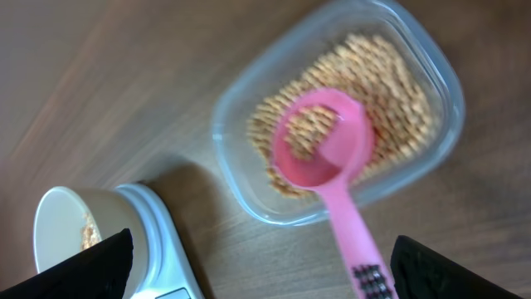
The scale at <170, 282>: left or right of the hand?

From what I can see, left.

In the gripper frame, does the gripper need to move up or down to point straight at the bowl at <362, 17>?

The gripper should go up.

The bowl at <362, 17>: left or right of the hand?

From what I can see, right.

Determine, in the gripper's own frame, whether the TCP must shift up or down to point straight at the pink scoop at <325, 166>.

It's down in the gripper's frame.

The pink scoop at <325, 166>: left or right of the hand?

From what I can see, right.

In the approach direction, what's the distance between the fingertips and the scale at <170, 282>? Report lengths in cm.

16.2 cm.

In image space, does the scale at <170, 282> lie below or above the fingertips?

The scale at <170, 282> appears below the fingertips in the picture.

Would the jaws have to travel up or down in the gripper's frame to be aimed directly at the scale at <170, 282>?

You'd move down.

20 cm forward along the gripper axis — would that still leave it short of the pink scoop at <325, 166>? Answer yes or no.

no

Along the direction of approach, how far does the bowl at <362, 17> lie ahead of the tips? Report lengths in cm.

11.3 cm more.

